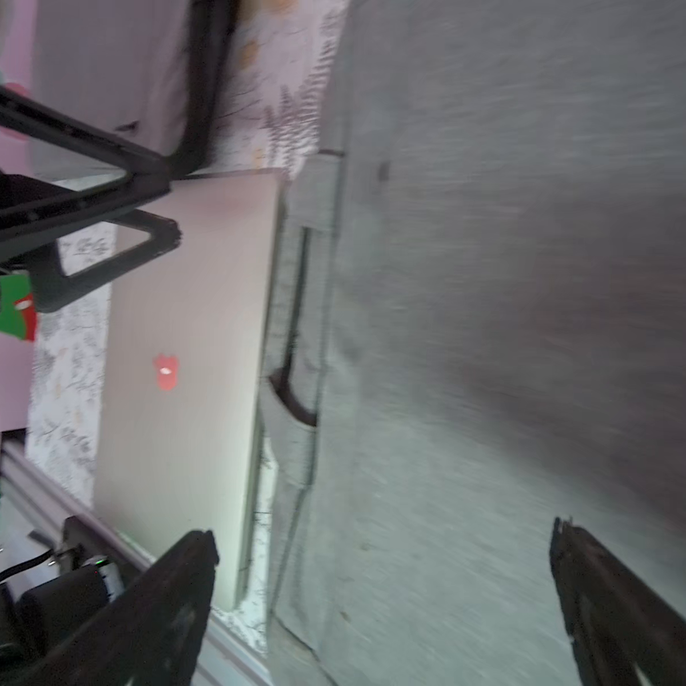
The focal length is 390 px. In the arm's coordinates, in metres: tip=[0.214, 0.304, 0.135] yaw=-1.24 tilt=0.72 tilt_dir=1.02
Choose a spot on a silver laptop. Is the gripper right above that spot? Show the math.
Silver laptop: pixel (178, 451)
Going straight down, the gripper lands at: (461, 491)
Error right in the picture ≈ -0.276 m
Error up in the picture ≈ -0.026 m, ignoring height (the point only appears above the landing spot because of the viewpoint)
Picture right, in the arm's axes = (cos(yaw), sin(yaw)) = (cos(-1.24), sin(-1.24)) = (0.325, -0.946)
Picture up, in the arm's axes = (-sin(yaw), cos(yaw)) = (0.946, 0.325)
Move = error right · picture right + error up · picture up = -0.276 · (0.325, -0.946) + (-0.026) · (0.946, 0.325) = (-0.114, 0.253) m
Target = tip + move = (0.214, 0.304) + (-0.114, 0.253) = (0.100, 0.557) m
Distance to move = √((-0.114)² + 0.253²) = 0.277 m
Lined up (within 0.02 m)? 0.277 ≥ 0.02, so no
